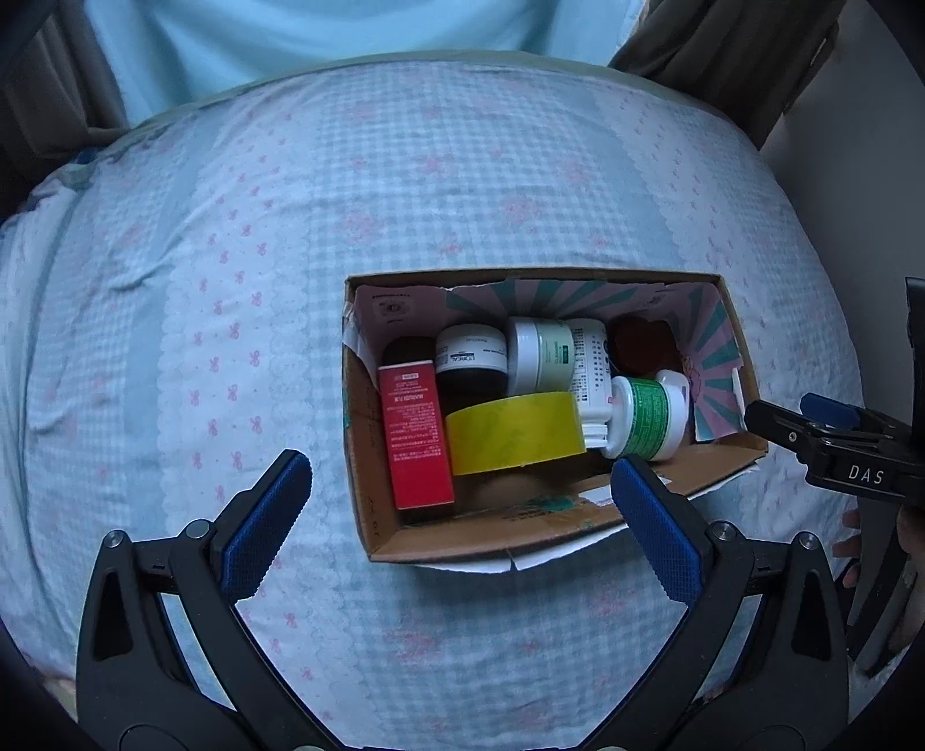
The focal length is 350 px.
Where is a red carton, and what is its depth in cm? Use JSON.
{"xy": [414, 434], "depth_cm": 26.5}
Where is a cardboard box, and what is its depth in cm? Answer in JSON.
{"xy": [370, 509], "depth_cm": 21.1}
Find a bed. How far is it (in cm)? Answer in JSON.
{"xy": [232, 231], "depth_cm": 37.2}
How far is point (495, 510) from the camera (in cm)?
28.7
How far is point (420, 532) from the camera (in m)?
0.24
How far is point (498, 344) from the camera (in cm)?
29.0
